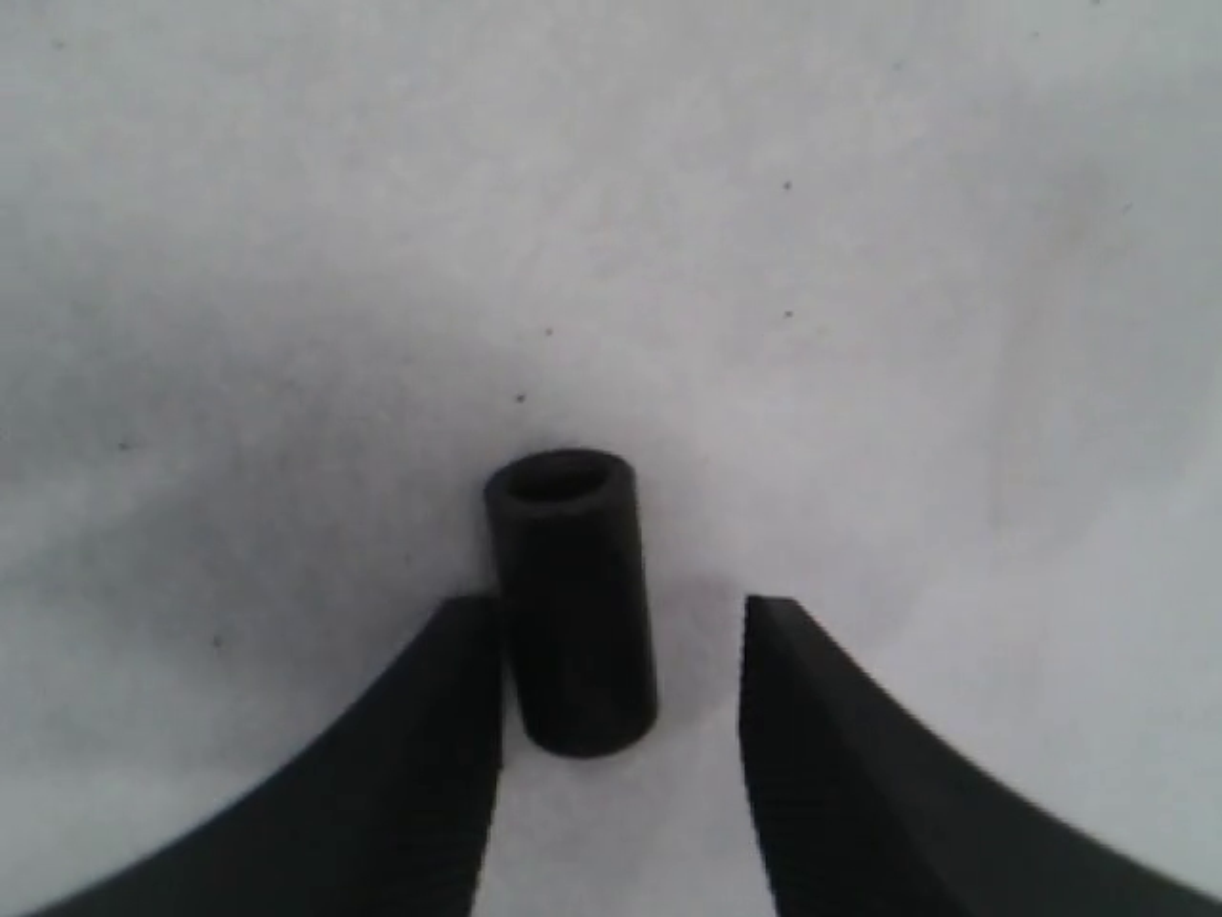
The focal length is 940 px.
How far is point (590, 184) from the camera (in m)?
0.11
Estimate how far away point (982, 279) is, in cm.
13.6
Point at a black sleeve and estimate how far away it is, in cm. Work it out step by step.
Position in the image: (571, 602)
Edges: (554, 452), (597, 754)
Size in the image = √((597 - 554)² + (754 - 452)²) = 305 px
True size ≈ 3.8 cm
Distance = focal length · true size / size in the image = 940 · 3.8 / 305 = 11.7 cm
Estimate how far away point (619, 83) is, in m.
0.11
